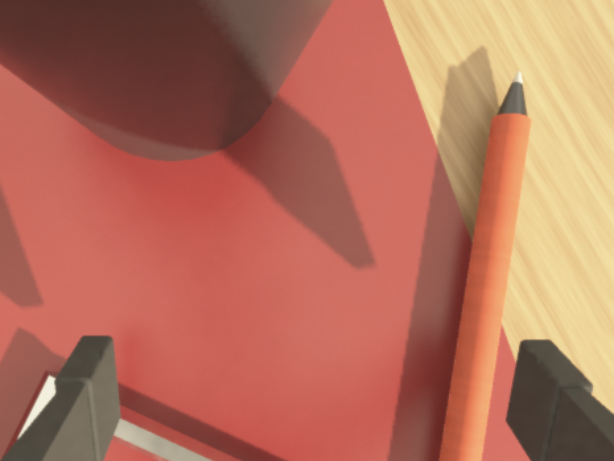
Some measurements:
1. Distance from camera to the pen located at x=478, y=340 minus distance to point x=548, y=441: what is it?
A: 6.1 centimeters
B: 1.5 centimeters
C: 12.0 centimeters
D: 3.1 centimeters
D
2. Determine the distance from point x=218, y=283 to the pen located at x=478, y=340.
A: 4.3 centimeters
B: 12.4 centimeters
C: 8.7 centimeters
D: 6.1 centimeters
D
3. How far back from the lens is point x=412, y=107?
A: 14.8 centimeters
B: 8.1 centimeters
A
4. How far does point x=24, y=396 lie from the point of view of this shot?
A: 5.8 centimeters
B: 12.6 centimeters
B
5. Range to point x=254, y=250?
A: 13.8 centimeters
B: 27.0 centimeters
A
